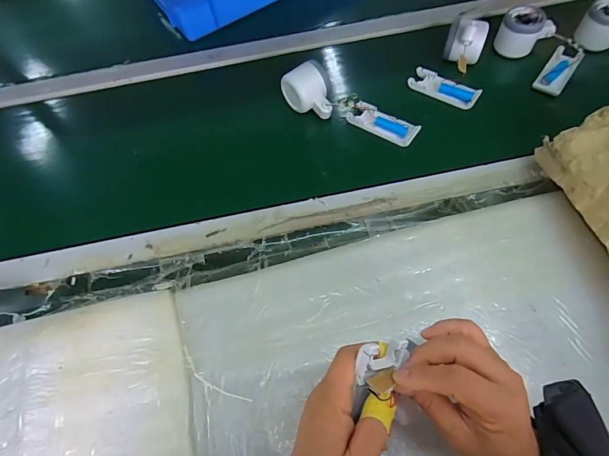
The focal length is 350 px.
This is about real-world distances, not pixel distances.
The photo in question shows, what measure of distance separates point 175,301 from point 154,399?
0.10 m

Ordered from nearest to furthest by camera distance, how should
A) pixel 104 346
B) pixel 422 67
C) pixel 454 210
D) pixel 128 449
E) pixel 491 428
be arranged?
pixel 491 428 < pixel 128 449 < pixel 104 346 < pixel 454 210 < pixel 422 67

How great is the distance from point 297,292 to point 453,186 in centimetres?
24.8

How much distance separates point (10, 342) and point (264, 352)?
0.29m

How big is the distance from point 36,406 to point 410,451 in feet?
1.24

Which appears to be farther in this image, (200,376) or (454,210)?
(454,210)

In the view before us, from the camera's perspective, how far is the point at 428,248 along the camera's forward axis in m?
0.41

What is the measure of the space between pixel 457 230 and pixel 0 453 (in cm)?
53.7

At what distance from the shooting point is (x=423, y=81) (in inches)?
21.43

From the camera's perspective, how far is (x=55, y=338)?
1.303 ft

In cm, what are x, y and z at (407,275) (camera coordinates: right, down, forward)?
(11.9, 5.6, 39.9)

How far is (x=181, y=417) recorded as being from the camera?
349 mm

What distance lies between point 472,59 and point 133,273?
0.57 meters

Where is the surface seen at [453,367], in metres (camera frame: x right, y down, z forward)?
(0.101, 0.095, 0.230)

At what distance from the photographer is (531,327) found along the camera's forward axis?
35.7 cm

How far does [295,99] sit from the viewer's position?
52.5 cm

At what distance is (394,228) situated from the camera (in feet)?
1.42

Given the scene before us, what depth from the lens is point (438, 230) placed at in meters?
0.42

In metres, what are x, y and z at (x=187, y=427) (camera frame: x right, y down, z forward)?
(-0.116, 0.199, 0.345)

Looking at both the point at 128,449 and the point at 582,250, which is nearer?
the point at 128,449

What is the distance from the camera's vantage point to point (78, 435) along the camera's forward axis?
1.140ft

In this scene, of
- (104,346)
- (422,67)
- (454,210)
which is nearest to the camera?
(104,346)
